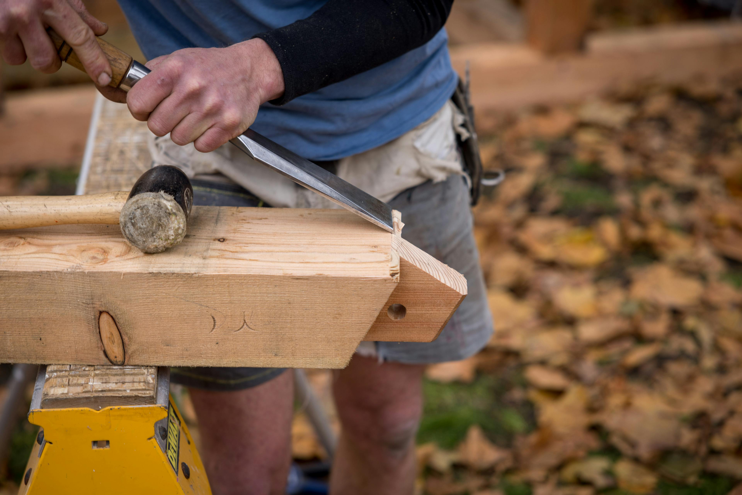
closer to viewer the chisel at pixel (254, 144) vs the tool pouch at pixel (469, 141) = the chisel
est. distance the grey shorts at pixel (426, 233) to the white cloth on belt at pixel (355, 170) = 11.0 centimeters
the white cloth on belt at pixel (355, 170)/pixel (201, 94) farther from lens = the white cloth on belt at pixel (355, 170)
the grey shorts at pixel (426, 233) vs pixel (81, 286) farther = the grey shorts at pixel (426, 233)
pixel (239, 331) depth (from camera) = 88.7 centimeters
pixel (396, 174) distance from lens = 109.0 centimeters
